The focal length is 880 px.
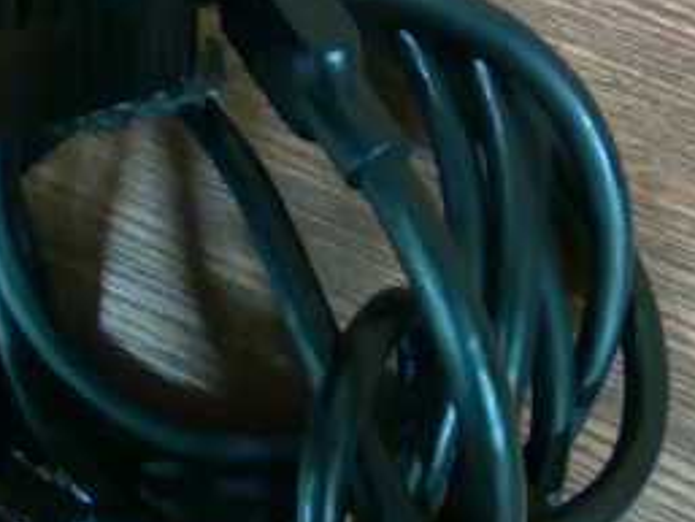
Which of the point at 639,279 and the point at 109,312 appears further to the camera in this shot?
the point at 109,312

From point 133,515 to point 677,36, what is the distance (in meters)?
0.11

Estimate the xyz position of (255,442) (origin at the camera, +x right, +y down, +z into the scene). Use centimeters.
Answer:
(-1.4, 2.8, 13.2)

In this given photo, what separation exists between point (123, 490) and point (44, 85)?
7.3 cm

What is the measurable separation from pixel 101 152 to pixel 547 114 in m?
0.07

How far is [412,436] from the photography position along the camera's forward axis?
0.12 metres

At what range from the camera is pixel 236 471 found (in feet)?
0.43

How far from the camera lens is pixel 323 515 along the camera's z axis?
0.11 m

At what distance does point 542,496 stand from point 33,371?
3.13 inches

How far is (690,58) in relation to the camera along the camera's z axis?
133 millimetres

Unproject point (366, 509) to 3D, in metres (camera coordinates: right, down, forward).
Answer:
(0.002, 0.032, 0.110)

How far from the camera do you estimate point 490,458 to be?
10.0 cm

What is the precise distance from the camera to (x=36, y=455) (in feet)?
0.45

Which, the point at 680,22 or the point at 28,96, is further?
the point at 680,22

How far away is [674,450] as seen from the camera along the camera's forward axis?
0.13m

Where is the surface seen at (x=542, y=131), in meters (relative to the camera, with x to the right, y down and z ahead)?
(0.026, -0.017, 0.123)

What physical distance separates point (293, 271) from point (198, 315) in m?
0.02

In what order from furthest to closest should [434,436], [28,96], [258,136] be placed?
[258,136] → [434,436] → [28,96]

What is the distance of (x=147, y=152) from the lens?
14.7 centimetres

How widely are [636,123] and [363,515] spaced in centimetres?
7.0

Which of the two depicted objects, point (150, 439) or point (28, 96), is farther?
point (150, 439)

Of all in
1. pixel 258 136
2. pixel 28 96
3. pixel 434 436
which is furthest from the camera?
pixel 258 136

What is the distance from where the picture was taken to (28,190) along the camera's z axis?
0.15m
